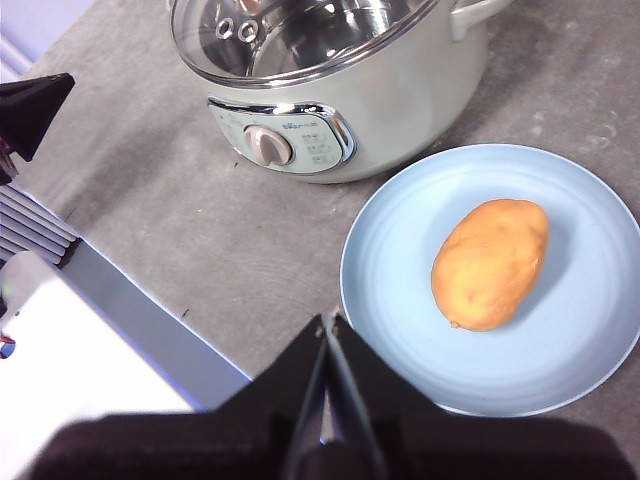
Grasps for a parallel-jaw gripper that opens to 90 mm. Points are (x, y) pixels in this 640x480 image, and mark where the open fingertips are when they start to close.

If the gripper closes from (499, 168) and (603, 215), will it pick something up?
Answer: No

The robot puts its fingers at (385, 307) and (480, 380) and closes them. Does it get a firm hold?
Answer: No

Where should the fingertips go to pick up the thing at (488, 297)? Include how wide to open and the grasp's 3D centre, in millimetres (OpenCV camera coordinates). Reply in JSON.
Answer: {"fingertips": [[440, 236], [547, 301]], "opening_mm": 81, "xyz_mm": [108, 19, 301]}

